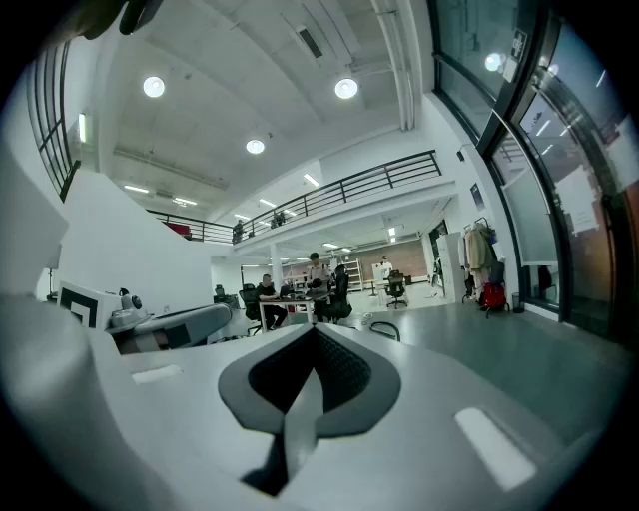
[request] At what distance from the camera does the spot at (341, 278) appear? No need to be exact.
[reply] about 2.2 m
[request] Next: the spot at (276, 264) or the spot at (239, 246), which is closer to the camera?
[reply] the spot at (276, 264)
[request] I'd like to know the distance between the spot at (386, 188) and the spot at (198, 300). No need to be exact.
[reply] about 5.4 m
